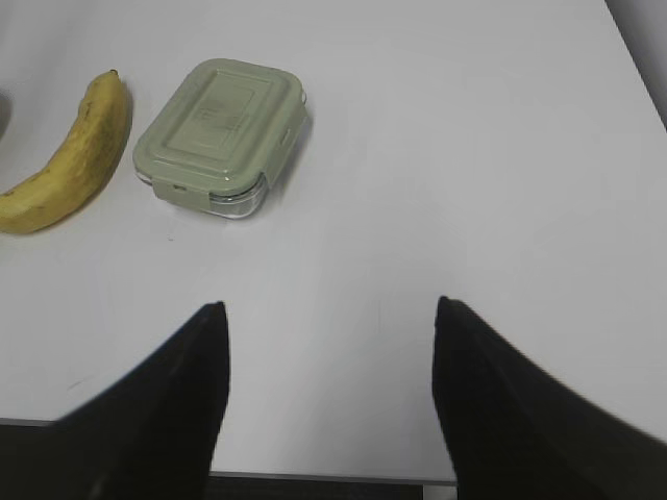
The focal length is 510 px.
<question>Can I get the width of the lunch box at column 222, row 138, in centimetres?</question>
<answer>11.1 centimetres.</answer>
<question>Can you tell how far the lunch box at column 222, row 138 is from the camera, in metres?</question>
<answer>0.392 metres.</answer>
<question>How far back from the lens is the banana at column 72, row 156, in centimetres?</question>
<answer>41.0 centimetres.</answer>
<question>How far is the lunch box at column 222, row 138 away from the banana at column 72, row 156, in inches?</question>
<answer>4.9 inches.</answer>
